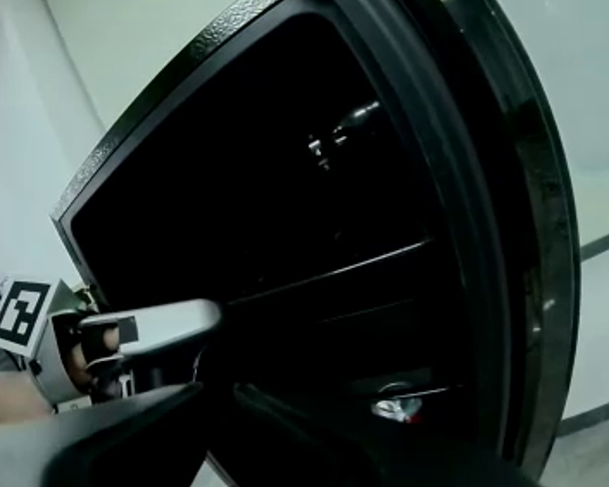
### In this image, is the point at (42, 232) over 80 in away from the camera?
no

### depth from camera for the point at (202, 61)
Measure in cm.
The camera is 13.6 cm from the point at (202, 61).

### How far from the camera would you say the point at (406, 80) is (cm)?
It's roughly 8.0 cm from the lens.

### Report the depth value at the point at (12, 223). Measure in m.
The point at (12, 223) sits about 0.889 m away.

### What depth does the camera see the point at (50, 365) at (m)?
I'd estimate 0.103 m.

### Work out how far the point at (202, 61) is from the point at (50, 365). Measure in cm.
The distance is about 21.8 cm.

